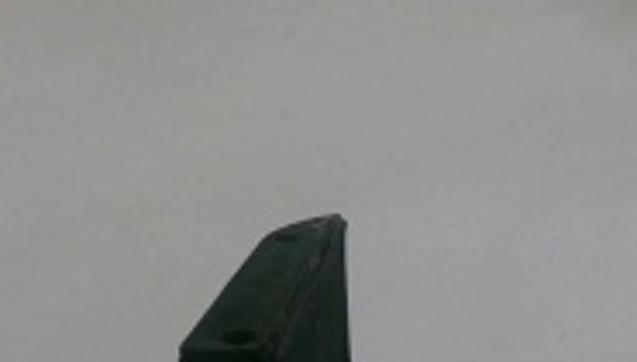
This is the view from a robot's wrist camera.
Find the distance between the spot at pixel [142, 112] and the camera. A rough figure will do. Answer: About 33 centimetres from the camera.
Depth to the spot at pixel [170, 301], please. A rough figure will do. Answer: Maybe 25 centimetres.
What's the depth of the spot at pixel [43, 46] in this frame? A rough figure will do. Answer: Its depth is about 39 centimetres.
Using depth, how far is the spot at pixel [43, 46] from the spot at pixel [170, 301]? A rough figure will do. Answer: ~19 centimetres
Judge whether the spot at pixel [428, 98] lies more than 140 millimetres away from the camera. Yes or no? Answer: yes
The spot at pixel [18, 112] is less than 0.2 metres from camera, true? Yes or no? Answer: no
